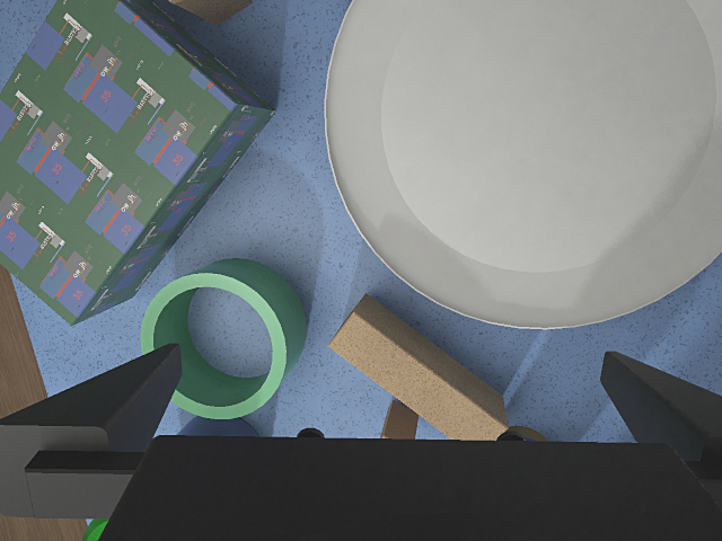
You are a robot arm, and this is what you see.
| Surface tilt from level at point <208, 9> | 90 deg |
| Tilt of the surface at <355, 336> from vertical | 90 deg |
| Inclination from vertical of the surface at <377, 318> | 0 deg |
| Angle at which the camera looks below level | 75 deg |
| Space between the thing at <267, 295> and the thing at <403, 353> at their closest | 2.5 centimeters |
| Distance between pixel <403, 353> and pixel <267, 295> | 8.7 centimeters |
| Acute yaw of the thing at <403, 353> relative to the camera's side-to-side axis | 36 deg |
